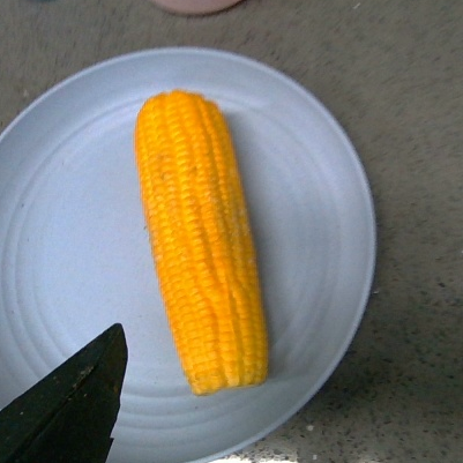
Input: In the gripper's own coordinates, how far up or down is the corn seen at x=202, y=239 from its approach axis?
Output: down by 0.036 m
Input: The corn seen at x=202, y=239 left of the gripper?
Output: yes
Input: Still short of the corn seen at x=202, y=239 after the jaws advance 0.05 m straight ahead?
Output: yes
